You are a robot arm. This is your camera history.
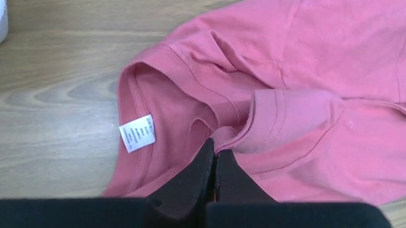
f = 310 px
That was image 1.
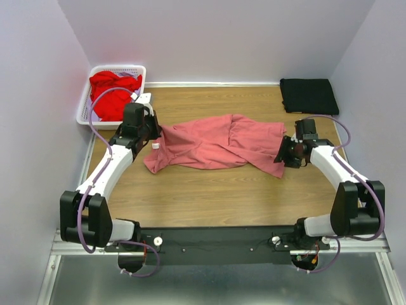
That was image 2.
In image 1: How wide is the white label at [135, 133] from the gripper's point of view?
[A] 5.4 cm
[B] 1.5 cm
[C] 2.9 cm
[C]

